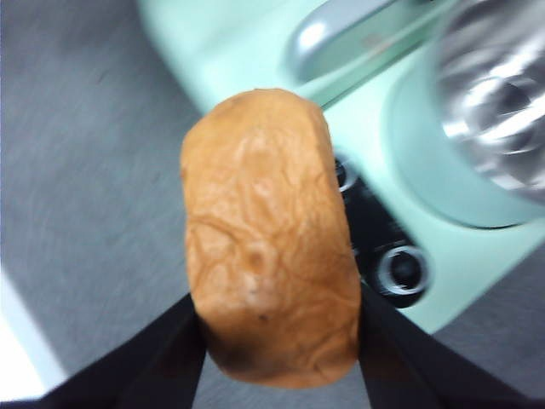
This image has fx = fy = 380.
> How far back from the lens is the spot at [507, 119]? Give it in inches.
10.9 inches
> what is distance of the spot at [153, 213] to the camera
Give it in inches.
13.3 inches
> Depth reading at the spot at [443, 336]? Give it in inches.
12.9 inches
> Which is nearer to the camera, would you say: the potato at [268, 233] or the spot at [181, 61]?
the potato at [268, 233]
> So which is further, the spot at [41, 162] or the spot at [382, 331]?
the spot at [41, 162]
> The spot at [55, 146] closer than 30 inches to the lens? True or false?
true
